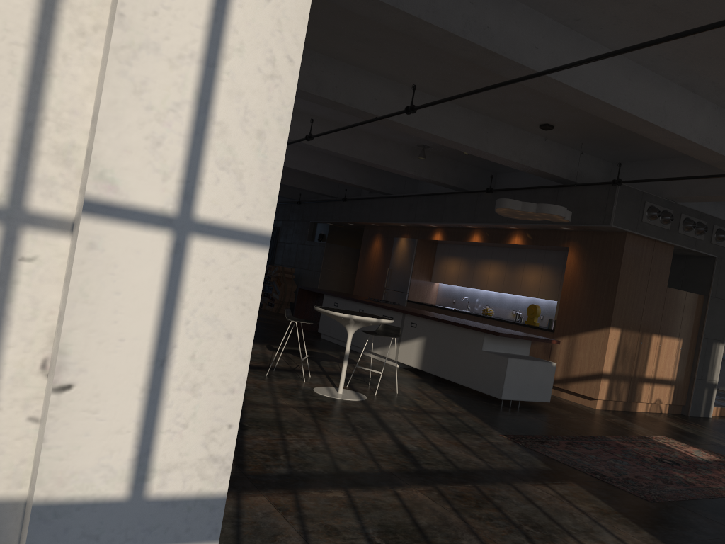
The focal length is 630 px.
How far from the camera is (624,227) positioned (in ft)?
30.2

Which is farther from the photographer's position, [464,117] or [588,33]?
[464,117]

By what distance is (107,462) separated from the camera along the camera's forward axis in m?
1.34

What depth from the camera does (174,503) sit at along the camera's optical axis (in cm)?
142

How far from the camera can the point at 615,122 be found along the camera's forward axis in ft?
22.2

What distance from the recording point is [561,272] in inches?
438

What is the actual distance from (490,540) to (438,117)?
6.27 metres

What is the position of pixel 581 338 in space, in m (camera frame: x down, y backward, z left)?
(0.83, -9.83, -3.02)

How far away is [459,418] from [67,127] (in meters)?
6.08

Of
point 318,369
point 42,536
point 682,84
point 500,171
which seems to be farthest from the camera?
point 500,171

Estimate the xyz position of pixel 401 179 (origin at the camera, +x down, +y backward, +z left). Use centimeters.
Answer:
(-257, -1518, -29)

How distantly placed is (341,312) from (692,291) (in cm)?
687

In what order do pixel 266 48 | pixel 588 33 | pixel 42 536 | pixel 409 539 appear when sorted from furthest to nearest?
pixel 588 33 > pixel 409 539 > pixel 266 48 > pixel 42 536

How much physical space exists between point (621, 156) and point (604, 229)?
4.40 feet

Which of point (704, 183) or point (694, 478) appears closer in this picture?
point (694, 478)

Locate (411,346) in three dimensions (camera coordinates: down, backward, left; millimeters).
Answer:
(976, -10032, -361)

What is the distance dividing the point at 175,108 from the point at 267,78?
225mm

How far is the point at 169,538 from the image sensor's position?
4.65 feet

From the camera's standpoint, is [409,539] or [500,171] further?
[500,171]

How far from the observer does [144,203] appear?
132 centimetres

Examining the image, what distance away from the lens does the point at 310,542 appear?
3156 mm

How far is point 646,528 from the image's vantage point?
430 centimetres

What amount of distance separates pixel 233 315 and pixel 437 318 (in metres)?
8.01
